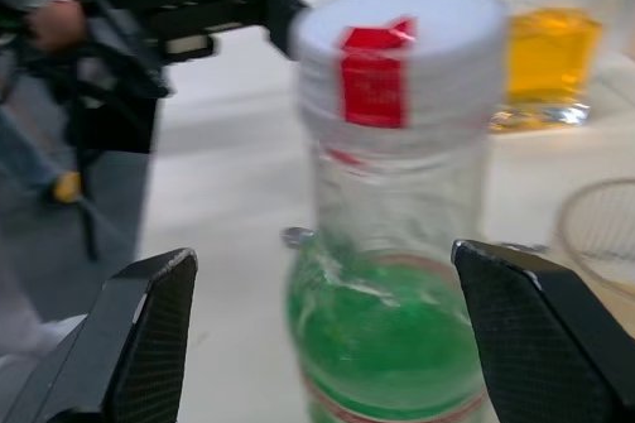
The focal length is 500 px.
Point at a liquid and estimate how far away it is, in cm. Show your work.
Location: (538, 104)
Endpoints: (539, 128), (560, 9)
Size in pixels = sqrt((560 - 539)^2 + (128 - 9)^2) = 121 px
True size: about 8.7 cm
Distance = focal length * true size / size in pixels = 500 * 8.7 / 121 = 36.0 cm
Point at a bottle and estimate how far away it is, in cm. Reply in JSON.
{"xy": [400, 62], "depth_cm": 7.7}
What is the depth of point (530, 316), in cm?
7.2
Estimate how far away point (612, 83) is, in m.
0.41
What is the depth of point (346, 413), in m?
0.14
